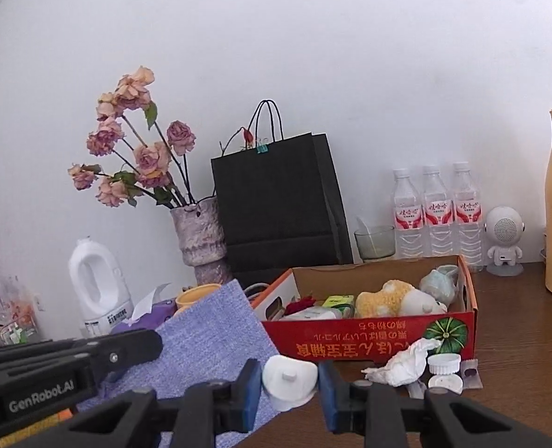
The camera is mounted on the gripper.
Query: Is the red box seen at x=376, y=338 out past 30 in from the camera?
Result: nope
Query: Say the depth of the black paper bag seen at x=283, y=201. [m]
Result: 0.706 m
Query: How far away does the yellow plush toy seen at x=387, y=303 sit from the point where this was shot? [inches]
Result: 19.2 in
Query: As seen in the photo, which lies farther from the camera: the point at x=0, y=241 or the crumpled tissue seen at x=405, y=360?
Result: the point at x=0, y=241
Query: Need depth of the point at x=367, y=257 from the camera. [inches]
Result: 27.5 in
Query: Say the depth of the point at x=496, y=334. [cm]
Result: 39.5 cm
